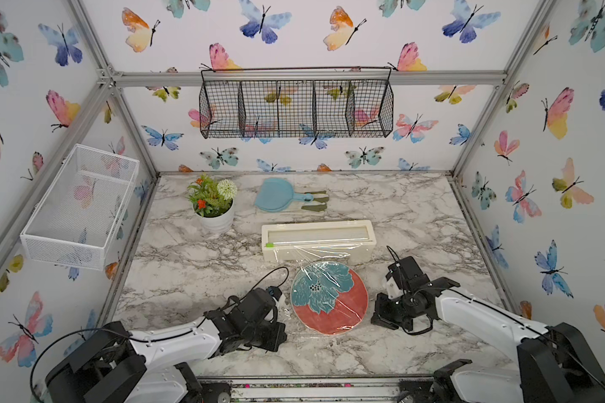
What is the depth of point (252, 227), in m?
1.08
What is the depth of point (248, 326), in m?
0.67
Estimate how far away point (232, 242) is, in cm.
103.9
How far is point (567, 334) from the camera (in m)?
0.44
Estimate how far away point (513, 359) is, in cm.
47.7
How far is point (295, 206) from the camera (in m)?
1.12
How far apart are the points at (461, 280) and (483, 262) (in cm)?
10.4
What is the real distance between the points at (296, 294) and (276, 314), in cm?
20.3
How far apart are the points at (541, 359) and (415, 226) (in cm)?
67.4
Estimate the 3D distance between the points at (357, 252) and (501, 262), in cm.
48.7
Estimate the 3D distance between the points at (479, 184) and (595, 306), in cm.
53.0
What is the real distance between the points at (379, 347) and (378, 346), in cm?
0.4
